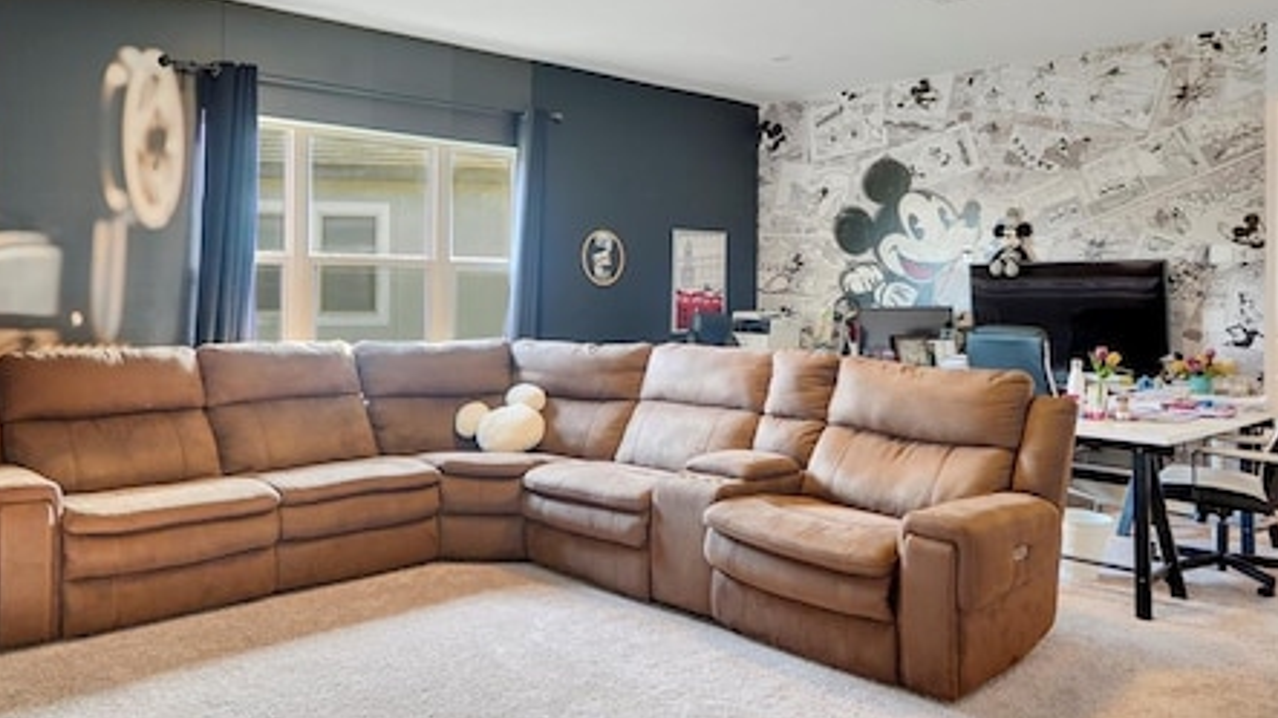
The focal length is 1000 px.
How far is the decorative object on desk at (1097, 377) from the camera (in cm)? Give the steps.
Edge pixels: (1101, 345), (1101, 418)
Actual span ~ 32.5 cm
Apparent span = 418 - 345 = 73 px
Depth = focal length * actual span / apparent span = 1000 * 32.5 / 73 = 445.2 cm
